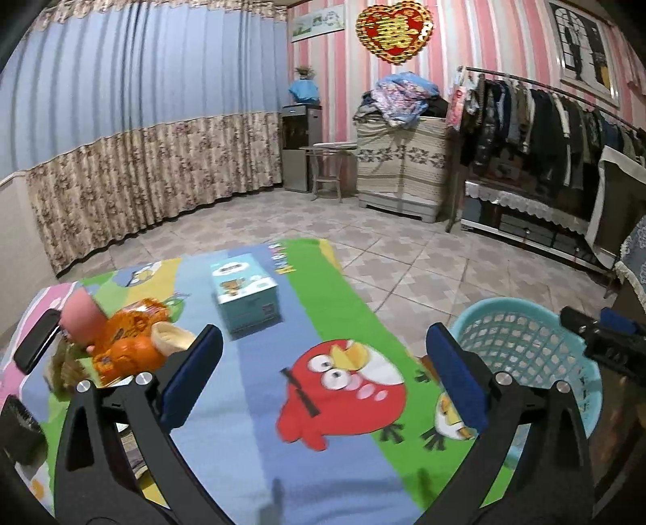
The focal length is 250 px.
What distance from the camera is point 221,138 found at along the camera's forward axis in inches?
88.12

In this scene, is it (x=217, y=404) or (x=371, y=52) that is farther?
(x=371, y=52)

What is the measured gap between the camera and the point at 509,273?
3.996 ft

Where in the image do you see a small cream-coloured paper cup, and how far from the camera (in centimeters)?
[172, 337], 23.0 centimeters

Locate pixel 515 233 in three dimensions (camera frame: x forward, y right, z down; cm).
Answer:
(151.6, 150.1, -18.2)

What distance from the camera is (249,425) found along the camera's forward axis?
17.5cm

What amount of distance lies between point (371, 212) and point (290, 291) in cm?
190.6

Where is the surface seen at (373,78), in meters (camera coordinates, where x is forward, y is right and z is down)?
(2.026, 0.511, -1.804)

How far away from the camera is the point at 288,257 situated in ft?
1.424

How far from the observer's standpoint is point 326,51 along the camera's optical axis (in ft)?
6.966

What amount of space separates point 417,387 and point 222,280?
0.255m

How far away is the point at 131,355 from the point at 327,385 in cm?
20.9

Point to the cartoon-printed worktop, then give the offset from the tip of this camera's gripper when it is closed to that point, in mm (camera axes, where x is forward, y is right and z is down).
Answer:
[259,404], offset (64, -58, 100)

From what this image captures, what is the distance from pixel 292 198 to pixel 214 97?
1.388m

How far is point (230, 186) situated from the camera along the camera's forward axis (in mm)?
2537

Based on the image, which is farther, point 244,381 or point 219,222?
point 219,222

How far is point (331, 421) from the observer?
7.13 inches

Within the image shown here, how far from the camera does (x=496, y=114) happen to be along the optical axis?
46.82 inches

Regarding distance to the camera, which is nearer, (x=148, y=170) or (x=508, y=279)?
(x=508, y=279)
